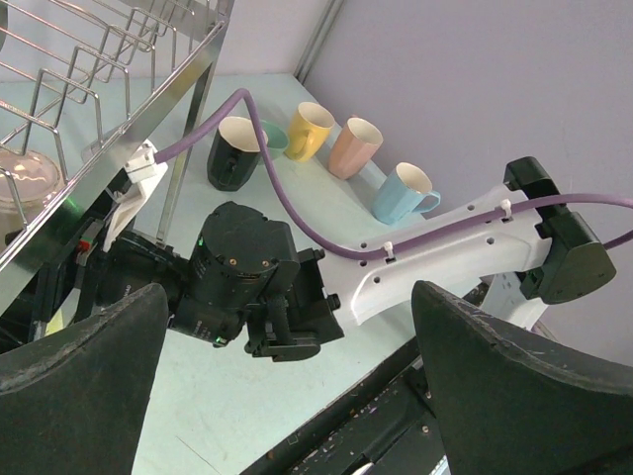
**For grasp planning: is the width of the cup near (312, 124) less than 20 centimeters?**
Yep

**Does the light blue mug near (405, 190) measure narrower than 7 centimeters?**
Nope

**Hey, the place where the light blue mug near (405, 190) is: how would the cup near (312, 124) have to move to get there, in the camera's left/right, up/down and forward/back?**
17.4 centimeters to the right, 12.6 centimeters down and 0.8 centimeters back

